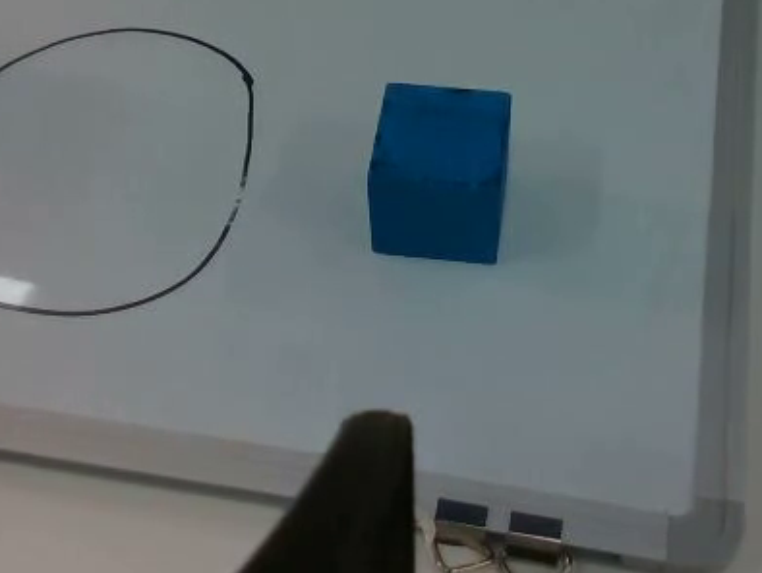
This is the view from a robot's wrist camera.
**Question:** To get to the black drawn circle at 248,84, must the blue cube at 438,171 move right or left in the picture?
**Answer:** Left

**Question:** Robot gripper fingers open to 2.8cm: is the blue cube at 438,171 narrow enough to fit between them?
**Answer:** No

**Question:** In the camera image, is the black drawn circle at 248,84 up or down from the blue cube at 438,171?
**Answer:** Up

